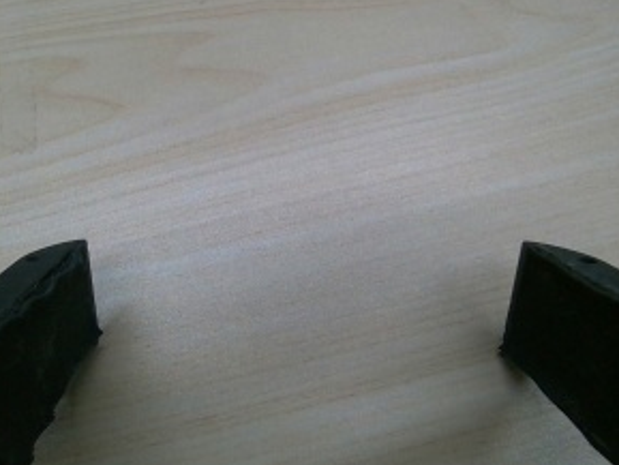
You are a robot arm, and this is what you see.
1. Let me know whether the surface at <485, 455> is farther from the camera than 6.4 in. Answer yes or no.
no
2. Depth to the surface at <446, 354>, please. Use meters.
about 0.10 m
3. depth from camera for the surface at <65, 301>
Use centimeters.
about 7 cm
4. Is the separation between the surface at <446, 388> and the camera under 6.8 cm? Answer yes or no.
no
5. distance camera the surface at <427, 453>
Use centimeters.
about 9 cm
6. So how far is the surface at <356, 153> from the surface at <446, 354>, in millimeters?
about 55 mm
